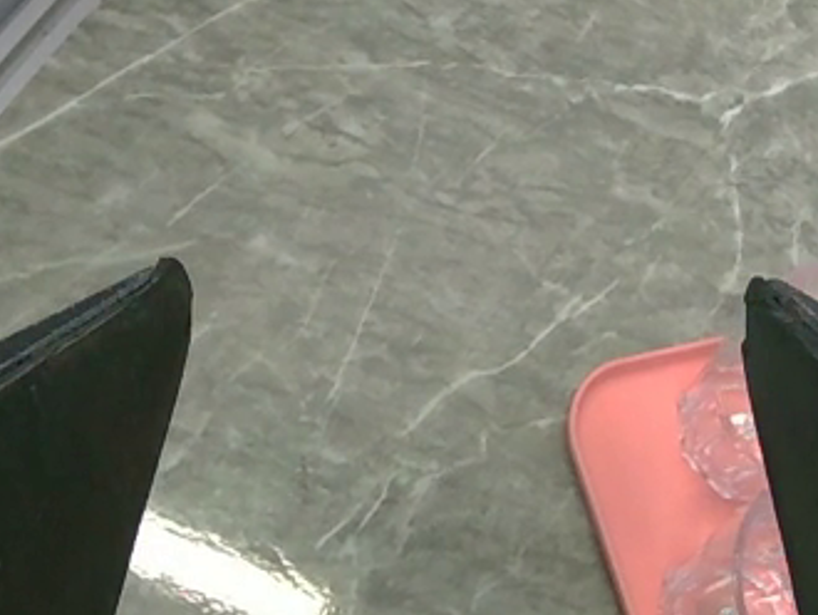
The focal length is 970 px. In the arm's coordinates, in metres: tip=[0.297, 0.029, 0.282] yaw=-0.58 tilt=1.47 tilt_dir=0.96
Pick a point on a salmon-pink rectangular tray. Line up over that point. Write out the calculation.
Salmon-pink rectangular tray: pixel (650, 507)
Where the gripper would land: (293, 604)
Gap right in the image ≈ 0.146 m
Gap up in the image ≈ 0.047 m
Image right, in the arm's axes = (cos(yaw), sin(yaw)) = (cos(-0.58), sin(-0.58)) = (0.836, -0.548)
Image up, in the arm's axes = (-sin(yaw), cos(yaw)) = (0.548, 0.836)
Move = gap right × image right + gap up × image up = 0.146 × (0.836, -0.548) + 0.047 × (0.548, 0.836) = (0.148, -0.041) m
Target = tip + move = (0.297, 0.029) + (0.148, -0.041) = (0.445, -0.012) m
Length of the move = √(0.148² + (-0.041)²) = 0.154 m
Lined up to begin with (within 0.02 m)? 0.154 ≥ 0.02, so no
